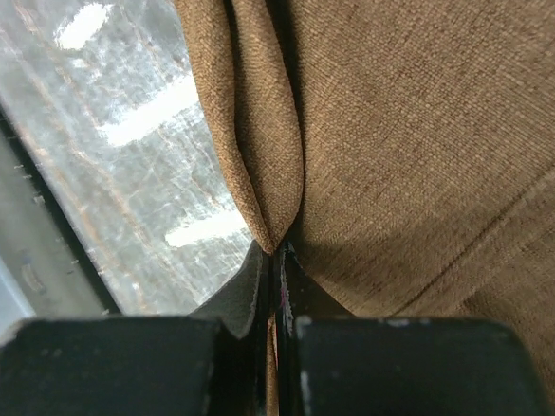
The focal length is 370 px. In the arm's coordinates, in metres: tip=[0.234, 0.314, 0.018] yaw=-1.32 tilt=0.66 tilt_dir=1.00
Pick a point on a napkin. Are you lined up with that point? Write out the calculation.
Napkin: pixel (422, 114)
Spot straight below the gripper: (281, 243)
Offset right in the picture ≈ 0.048 m
Offset up in the picture ≈ 0.059 m
Picture right, in the arm's axes = (cos(yaw), sin(yaw)) = (cos(-1.32), sin(-1.32)) = (0.248, -0.969)
Picture up, in the arm's axes = (-sin(yaw), cos(yaw)) = (0.969, 0.248)
Move = offset right × picture right + offset up × picture up = 0.048 × (0.248, -0.969) + 0.059 × (0.969, 0.248) = (0.069, -0.032) m
Target = tip + move = (0.234, 0.314) + (0.069, -0.032) = (0.303, 0.282) m
Distance to move = √(0.069² + (-0.032)²) = 0.076 m
Lined up (within 0.02 m)? 0.076 ≥ 0.02, so no
